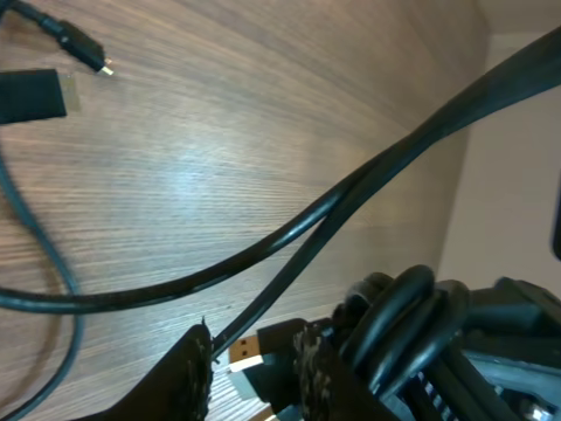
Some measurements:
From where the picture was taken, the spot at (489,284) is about 79.5 cm away.
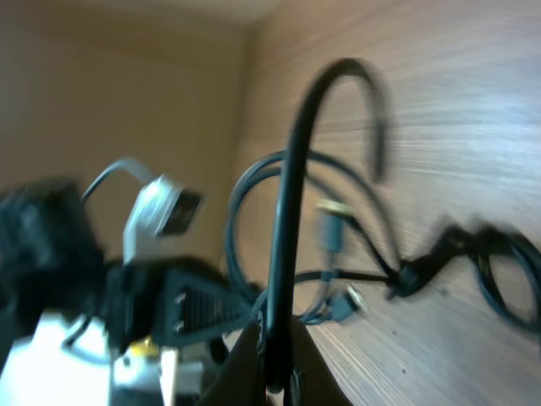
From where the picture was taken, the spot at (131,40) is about 83.6 cm away.
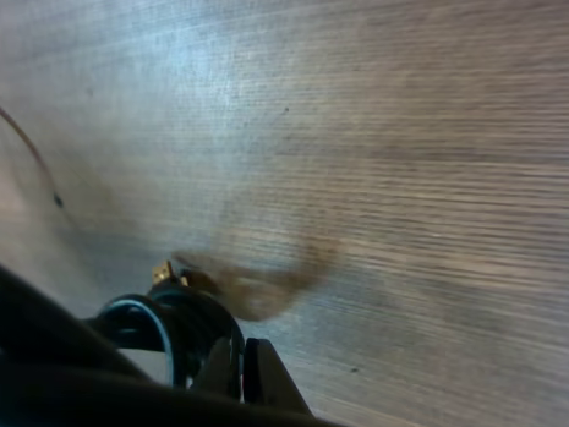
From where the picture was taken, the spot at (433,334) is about 18.5 cm away.
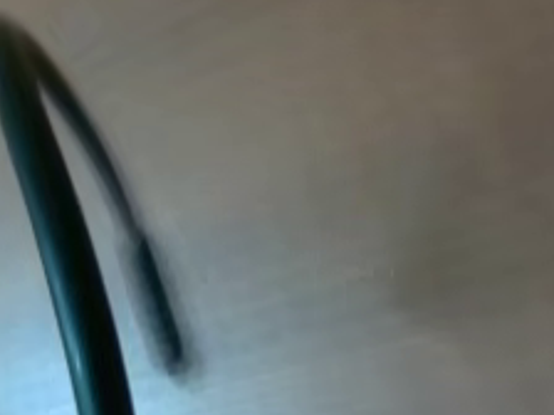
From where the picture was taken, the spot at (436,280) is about 26.2 cm away.
